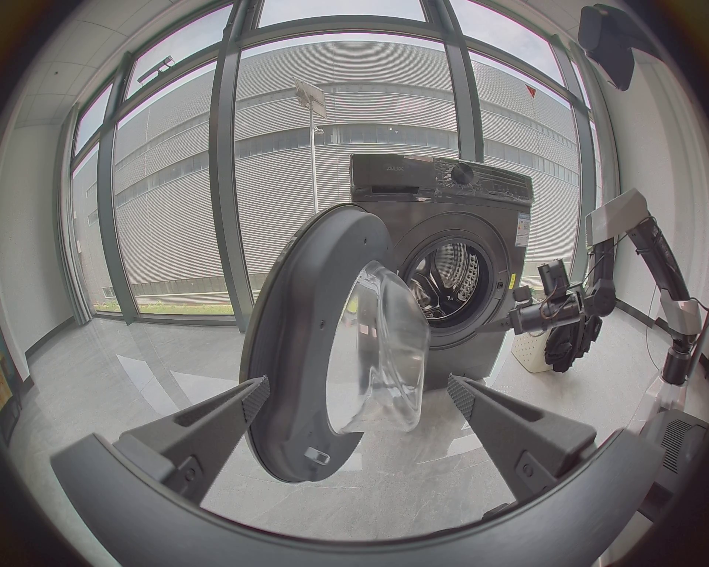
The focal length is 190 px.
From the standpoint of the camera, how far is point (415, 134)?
3.041 feet

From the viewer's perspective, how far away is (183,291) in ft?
4.00

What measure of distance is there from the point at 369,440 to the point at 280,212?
120.8cm

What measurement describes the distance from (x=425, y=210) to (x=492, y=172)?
25.0 cm

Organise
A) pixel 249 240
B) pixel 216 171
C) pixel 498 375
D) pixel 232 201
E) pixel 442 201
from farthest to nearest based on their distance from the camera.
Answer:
pixel 249 240
pixel 232 201
pixel 216 171
pixel 498 375
pixel 442 201

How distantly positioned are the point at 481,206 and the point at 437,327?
400 millimetres

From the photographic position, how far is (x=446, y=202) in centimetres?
45.1

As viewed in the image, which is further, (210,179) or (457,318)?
(210,179)

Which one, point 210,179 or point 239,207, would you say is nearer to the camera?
point 210,179

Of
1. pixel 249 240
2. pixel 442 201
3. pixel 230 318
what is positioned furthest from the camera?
pixel 230 318

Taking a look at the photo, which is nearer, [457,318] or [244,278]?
[457,318]

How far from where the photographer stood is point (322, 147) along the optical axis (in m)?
0.95

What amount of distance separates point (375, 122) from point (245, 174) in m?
0.84

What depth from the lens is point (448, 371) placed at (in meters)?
0.66

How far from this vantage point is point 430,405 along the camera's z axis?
2.110ft

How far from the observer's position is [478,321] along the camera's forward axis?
591 mm

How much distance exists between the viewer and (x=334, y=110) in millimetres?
870

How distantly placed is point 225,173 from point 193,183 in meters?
0.35

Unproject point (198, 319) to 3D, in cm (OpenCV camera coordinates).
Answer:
(-122.2, 28.5, 124.3)

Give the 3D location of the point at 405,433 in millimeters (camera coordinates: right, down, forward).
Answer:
(177, 521, 545)

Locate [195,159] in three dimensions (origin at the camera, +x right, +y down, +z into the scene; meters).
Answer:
(-1.061, -0.830, 0.905)

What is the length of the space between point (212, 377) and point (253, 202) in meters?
1.02

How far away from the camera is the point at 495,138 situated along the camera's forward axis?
2.933 feet
